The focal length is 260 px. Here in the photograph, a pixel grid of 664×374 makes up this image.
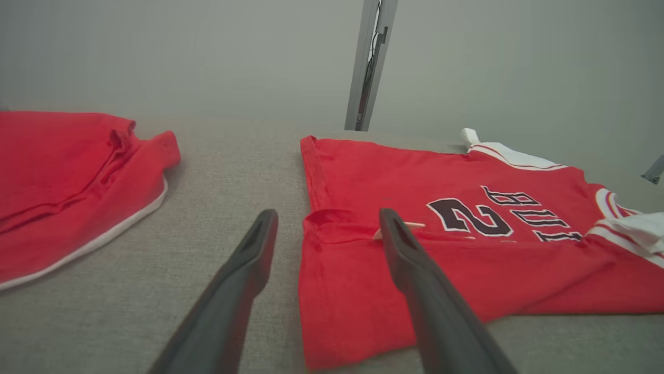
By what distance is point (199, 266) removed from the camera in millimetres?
175

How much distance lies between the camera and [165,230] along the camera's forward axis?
0.196 meters

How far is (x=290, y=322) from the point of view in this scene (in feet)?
0.508

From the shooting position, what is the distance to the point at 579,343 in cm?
16.5

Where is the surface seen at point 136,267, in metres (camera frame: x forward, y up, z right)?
(0.169, -0.057, -0.131)

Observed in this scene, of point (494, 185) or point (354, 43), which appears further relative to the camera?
point (354, 43)

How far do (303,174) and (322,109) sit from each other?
43.6cm

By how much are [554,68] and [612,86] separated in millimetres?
210

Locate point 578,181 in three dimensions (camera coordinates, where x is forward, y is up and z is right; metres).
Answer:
(0.327, 0.002, 0.326)

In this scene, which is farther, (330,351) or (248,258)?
(330,351)

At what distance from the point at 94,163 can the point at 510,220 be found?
1.317 feet

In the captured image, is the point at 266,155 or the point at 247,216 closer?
the point at 247,216

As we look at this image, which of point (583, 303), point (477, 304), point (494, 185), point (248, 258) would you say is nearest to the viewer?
point (248, 258)

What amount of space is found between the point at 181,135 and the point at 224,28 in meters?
0.349

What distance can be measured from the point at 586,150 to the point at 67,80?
4.821ft

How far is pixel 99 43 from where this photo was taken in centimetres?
54.5

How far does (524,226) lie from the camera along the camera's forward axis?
0.789ft

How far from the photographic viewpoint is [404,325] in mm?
145

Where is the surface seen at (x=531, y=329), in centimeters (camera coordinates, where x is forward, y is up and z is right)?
(17.0, -10.0, 13.7)

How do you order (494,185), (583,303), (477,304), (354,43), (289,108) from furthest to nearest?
(289,108) > (354,43) > (494,185) > (583,303) > (477,304)

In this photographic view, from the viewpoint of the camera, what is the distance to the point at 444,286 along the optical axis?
0.069m

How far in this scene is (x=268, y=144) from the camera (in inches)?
13.13
